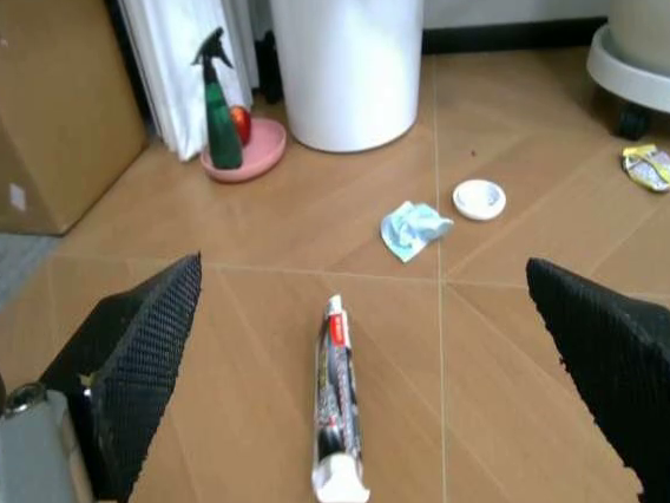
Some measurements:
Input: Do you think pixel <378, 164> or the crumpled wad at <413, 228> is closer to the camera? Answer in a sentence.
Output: From the camera's viewpoint, the closer of pixel <378, 164> and the crumpled wad at <413, 228> is the crumpled wad at <413, 228>.
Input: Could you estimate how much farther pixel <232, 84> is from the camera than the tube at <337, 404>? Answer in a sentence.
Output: Subtracting the depth of the tube at <337, 404> from that of pixel <232, 84> gives 49.8 centimeters.
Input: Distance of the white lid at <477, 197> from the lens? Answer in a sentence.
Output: The estimated depth of the white lid at <477, 197> from the camera is 73.6 centimeters.
